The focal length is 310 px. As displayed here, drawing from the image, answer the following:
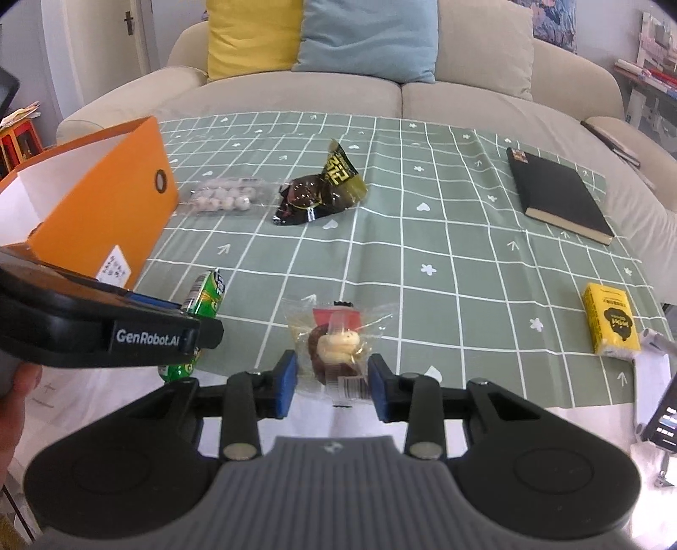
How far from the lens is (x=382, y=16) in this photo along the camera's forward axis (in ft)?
2.258

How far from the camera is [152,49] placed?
190.1cm

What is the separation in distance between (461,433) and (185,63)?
1.470m

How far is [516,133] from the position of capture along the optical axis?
20.73 inches

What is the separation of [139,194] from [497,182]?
1.410 ft

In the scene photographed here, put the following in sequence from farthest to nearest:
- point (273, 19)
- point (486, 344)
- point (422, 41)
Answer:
point (273, 19) > point (422, 41) > point (486, 344)

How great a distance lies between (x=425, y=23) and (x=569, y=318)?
0.941 m

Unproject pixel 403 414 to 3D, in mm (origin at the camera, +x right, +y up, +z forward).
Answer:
(22, -40, 90)

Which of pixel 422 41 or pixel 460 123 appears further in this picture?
pixel 422 41

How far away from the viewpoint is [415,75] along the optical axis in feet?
2.454

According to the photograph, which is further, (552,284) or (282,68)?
(282,68)

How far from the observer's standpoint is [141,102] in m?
0.737

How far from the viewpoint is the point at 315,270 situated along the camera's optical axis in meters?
0.269

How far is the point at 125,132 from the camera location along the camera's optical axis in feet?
0.896

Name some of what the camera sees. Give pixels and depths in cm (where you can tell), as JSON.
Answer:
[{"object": "sausage", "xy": [207, 291], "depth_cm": 19.8}, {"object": "clear-wrapped chocolate cake", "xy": [334, 346]}]

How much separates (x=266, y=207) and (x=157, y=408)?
0.289 m

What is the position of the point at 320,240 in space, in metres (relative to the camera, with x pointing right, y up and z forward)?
(-0.012, 0.042, 0.295)

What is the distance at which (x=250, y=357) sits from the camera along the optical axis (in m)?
0.214
